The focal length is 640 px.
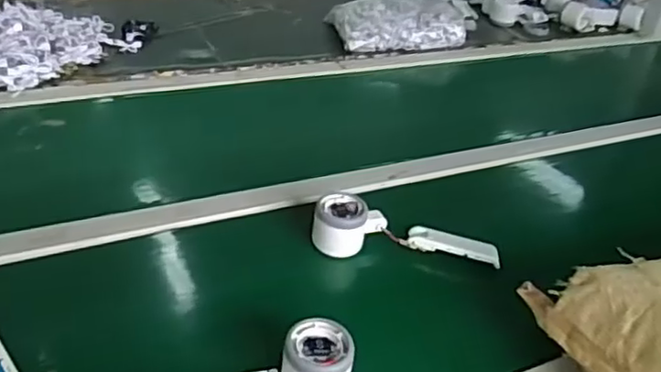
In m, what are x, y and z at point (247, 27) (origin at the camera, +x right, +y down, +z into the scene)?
(-0.178, -0.340, 1.316)

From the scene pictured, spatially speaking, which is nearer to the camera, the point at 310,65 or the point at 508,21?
the point at 310,65

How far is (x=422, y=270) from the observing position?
2.463 feet

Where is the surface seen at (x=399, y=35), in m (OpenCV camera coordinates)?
(0.134, -0.298, 1.229)

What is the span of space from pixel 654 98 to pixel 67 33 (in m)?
1.267

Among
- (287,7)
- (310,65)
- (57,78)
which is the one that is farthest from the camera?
(287,7)

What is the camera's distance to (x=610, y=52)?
1.509 metres

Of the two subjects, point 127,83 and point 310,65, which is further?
point 310,65

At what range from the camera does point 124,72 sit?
3.424ft

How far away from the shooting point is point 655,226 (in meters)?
1.636

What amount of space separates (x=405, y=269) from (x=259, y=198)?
0.626ft

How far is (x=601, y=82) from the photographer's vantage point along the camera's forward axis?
62.45 inches

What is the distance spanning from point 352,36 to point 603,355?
79.1 cm

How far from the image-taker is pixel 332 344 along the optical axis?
1.841 ft

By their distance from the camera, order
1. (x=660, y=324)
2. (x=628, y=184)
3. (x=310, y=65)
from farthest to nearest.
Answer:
(x=628, y=184) > (x=310, y=65) > (x=660, y=324)

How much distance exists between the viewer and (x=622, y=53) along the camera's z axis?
1.485m

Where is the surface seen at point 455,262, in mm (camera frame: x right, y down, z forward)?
(139, 82, 738)

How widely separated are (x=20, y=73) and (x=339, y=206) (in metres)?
0.552

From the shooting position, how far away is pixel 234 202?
2.522ft

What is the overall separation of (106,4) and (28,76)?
424mm

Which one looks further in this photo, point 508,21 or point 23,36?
point 508,21

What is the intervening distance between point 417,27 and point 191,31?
0.441m

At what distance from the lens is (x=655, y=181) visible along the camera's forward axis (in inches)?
61.38
